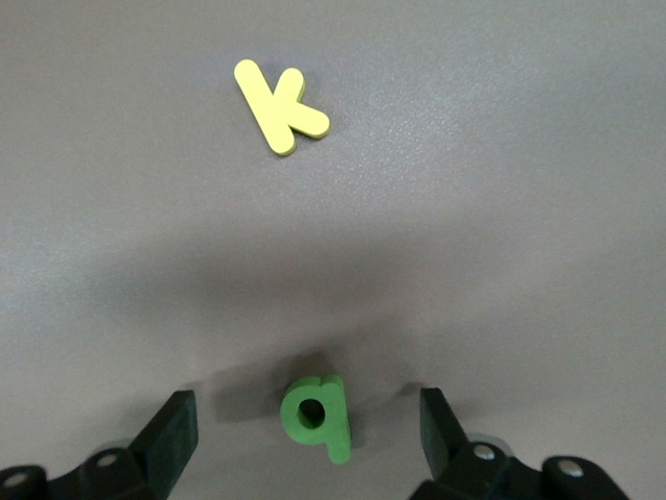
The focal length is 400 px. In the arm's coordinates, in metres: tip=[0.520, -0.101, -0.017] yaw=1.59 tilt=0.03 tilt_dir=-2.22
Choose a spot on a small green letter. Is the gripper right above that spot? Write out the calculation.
Small green letter: at (313, 411)
Spot straight below the gripper: (308, 398)
Offset right in the image ≈ 0.002 m
Offset up in the image ≈ -0.002 m
Image right, in the arm's axes = (cos(yaw), sin(yaw)) = (cos(1.59), sin(1.59)) = (-0.019, 1.000)
Image up, in the arm's axes = (-sin(yaw), cos(yaw)) = (-1.000, -0.019)
Move = offset right × image right + offset up × image up = 0.002 × (-0.019, 1.000) + (-0.002) × (-1.000, -0.019) = (0.002, 0.002) m
Target = tip + move = (0.520, -0.101) + (0.002, 0.002) = (0.522, -0.099) m
Length of the move = √(0.002² + 0.002²) = 0.003 m
Lined up (within 0.02 m)? 0.003 < 0.02, so yes
